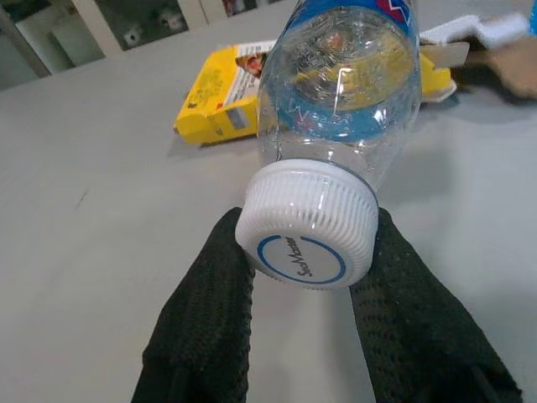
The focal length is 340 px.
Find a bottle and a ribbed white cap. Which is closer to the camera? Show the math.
Bottle: pixel (340, 88), depth ≈ 10.1 cm
Ribbed white cap: pixel (308, 222), depth ≈ 6.5 cm
Depths: 6.5 < 10.1
Closer to the camera: ribbed white cap
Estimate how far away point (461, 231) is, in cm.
15.8
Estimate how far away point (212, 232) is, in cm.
8.4
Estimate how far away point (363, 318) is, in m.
0.08
